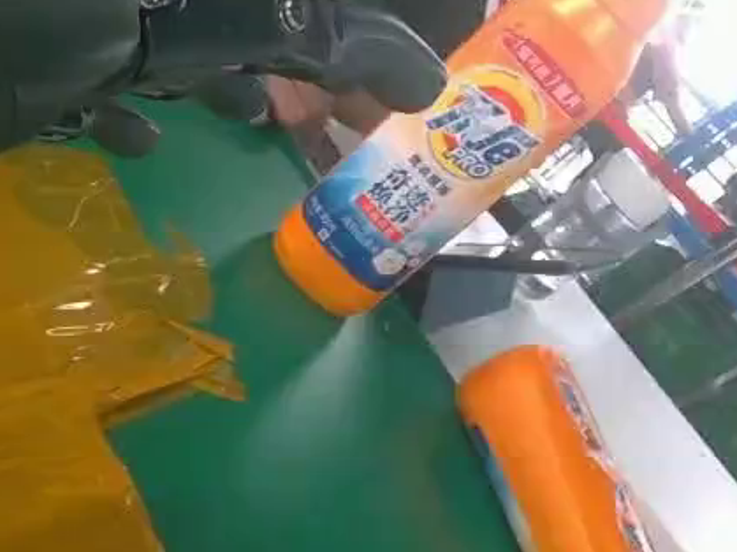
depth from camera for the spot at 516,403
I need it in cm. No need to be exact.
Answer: ~48 centimetres
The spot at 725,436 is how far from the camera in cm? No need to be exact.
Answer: ~194 centimetres
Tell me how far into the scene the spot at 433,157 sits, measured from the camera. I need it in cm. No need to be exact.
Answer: ~44 centimetres
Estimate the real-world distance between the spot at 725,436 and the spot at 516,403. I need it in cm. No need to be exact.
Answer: ~168 centimetres
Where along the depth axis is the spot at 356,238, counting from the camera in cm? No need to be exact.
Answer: ~47 centimetres
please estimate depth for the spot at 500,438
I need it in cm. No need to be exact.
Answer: ~48 centimetres
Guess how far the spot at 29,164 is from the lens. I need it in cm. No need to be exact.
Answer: ~37 centimetres
